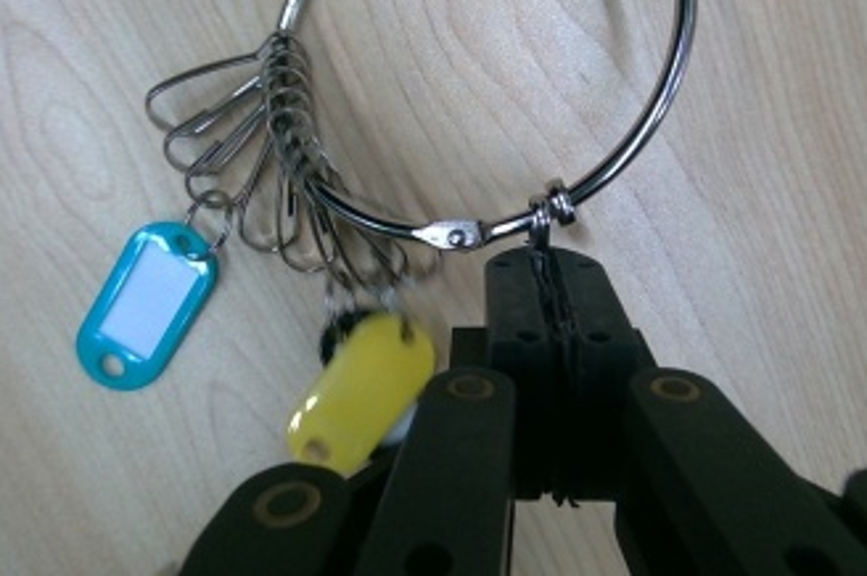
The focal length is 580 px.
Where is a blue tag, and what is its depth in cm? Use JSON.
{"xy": [149, 307], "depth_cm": 13.9}
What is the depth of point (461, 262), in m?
0.140
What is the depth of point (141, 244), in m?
0.135
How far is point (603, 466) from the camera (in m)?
0.080
